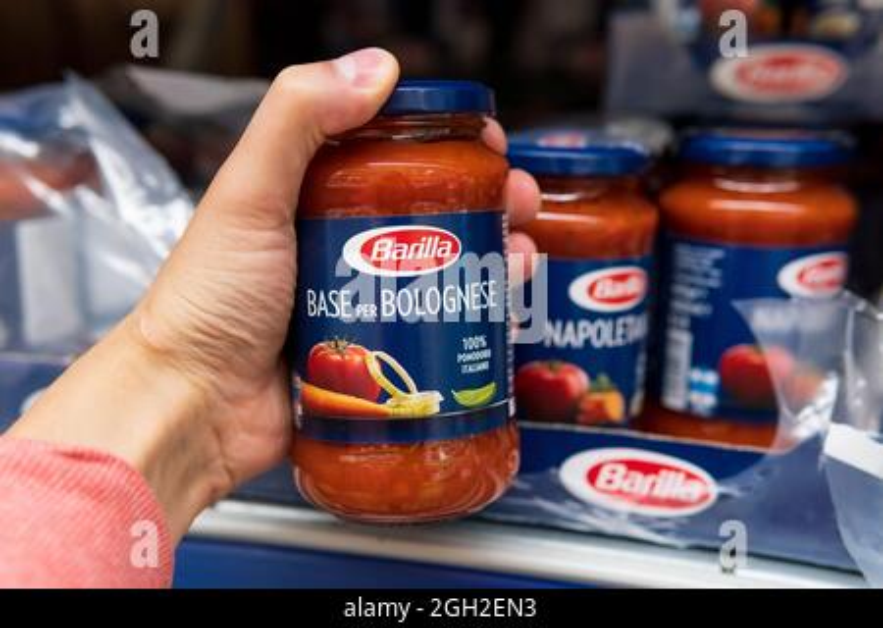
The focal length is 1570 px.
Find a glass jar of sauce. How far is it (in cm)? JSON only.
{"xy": [405, 313], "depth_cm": 51.1}
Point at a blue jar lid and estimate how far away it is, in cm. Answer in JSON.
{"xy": [766, 148], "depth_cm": 58.9}
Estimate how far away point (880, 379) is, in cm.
57.1
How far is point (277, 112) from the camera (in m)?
0.525
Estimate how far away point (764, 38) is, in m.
0.739
